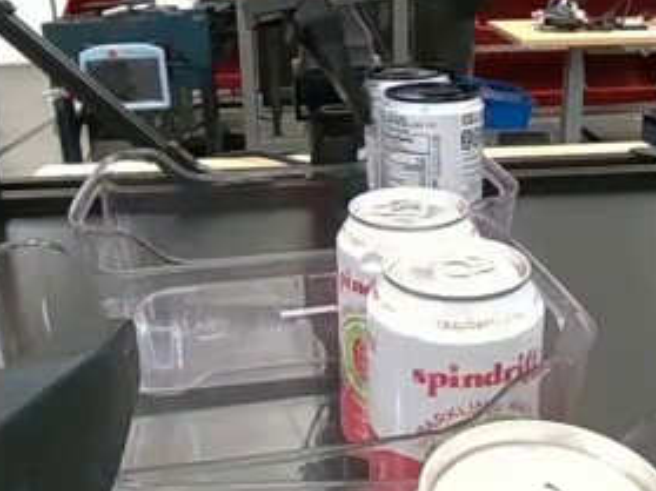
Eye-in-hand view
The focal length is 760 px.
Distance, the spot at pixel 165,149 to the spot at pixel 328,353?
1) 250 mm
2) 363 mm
2
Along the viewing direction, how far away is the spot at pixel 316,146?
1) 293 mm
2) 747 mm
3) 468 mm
2
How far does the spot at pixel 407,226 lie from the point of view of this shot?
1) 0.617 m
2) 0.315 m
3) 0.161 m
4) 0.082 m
2
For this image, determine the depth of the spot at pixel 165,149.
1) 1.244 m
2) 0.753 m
2
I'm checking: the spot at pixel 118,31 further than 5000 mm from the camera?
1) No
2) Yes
1
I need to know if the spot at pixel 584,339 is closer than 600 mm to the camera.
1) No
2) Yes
2
